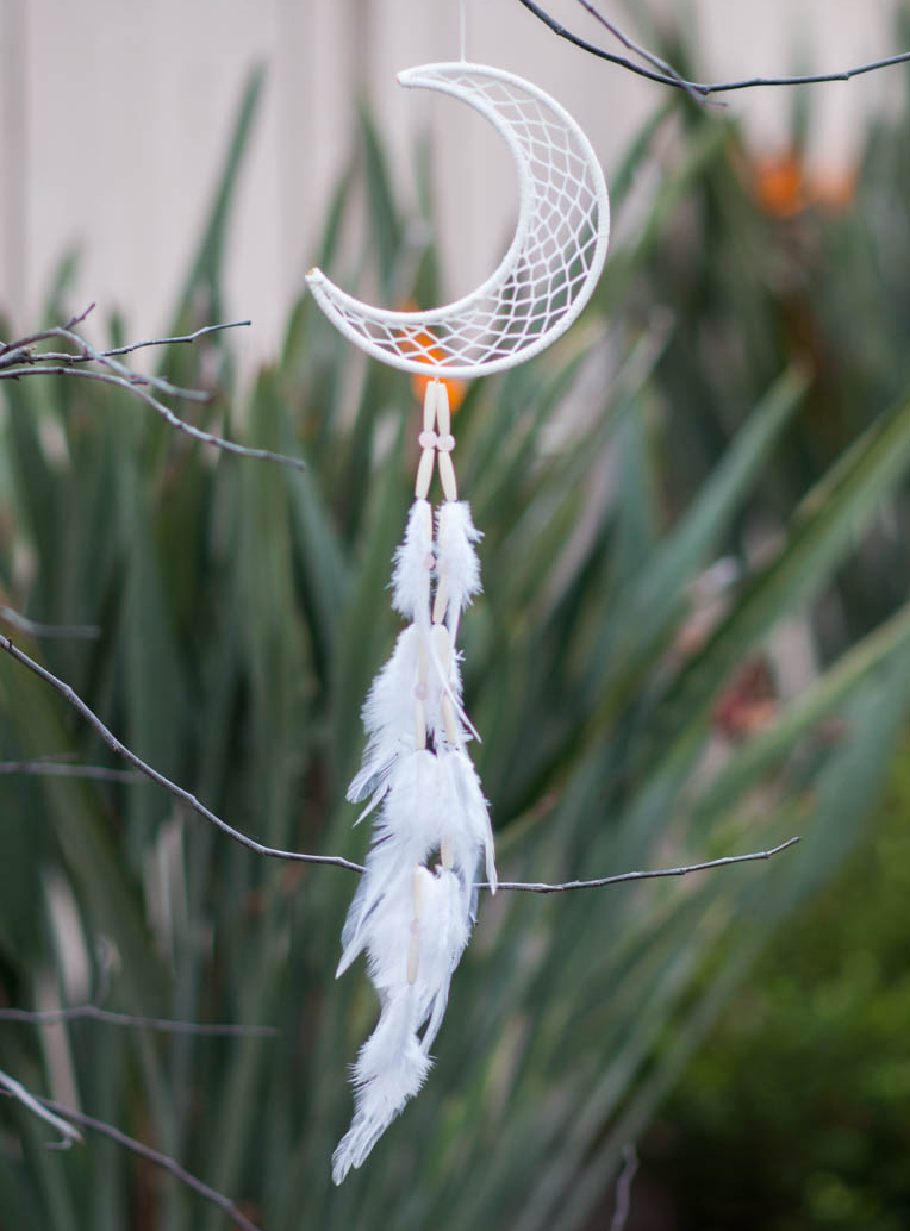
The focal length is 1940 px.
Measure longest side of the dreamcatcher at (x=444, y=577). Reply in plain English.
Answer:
In real life, the dreamcatcher at (x=444, y=577) is about 52.1 cm long.
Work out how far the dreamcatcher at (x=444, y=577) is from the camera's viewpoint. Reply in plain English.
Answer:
The depth of the dreamcatcher at (x=444, y=577) is 92.1 cm.
